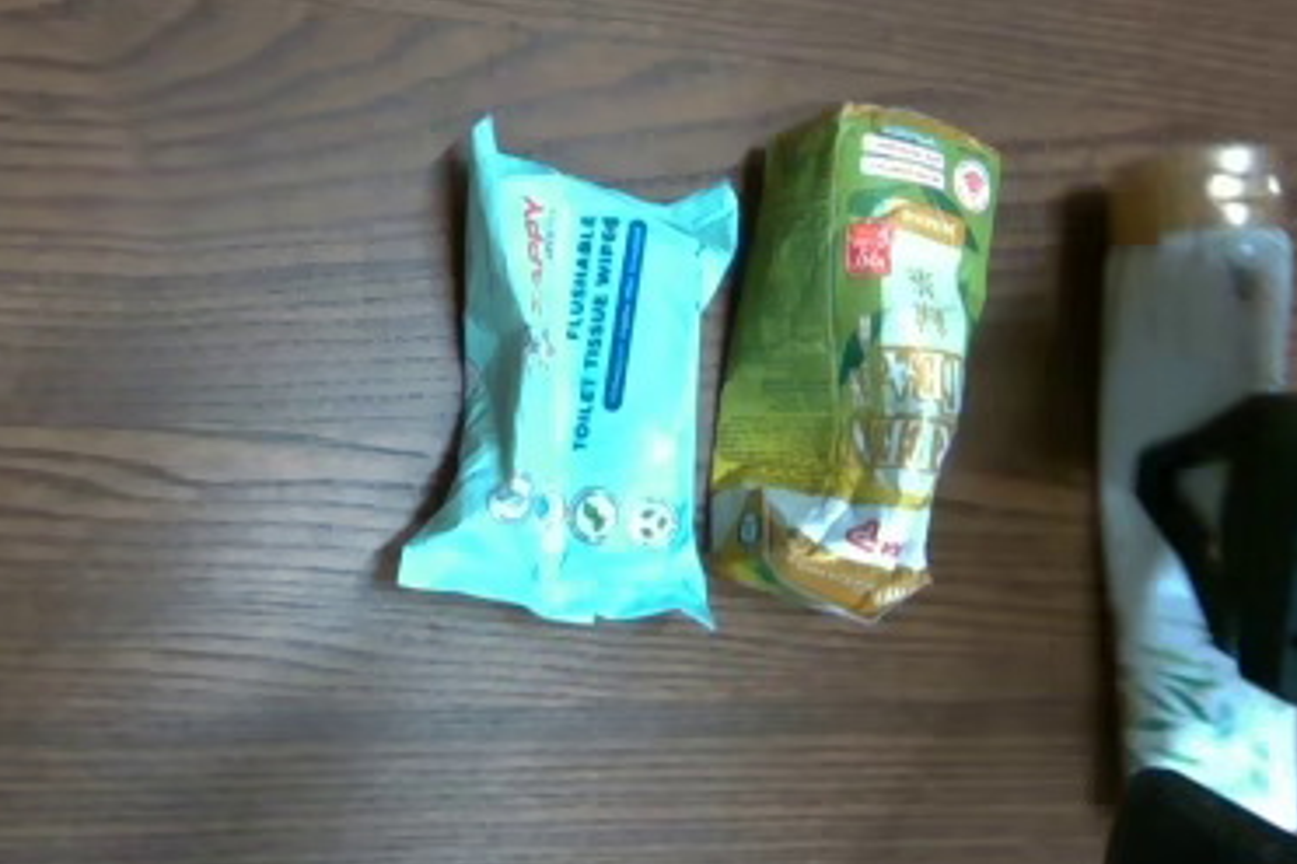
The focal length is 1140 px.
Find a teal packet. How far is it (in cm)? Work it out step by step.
Location: (561, 533)
Opposite edges: (549, 619), (621, 194)
Apparent span = √((621 − 549)² + (619 − 194)²) = 431 px
Physical span ≈ 11.0 cm
Distance = focal length × physical span ÷ apparent span = 1140 × 11.0 ÷ 431 = 29.1 cm
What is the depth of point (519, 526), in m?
0.281
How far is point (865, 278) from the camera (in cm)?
29.5
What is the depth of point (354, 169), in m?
0.314
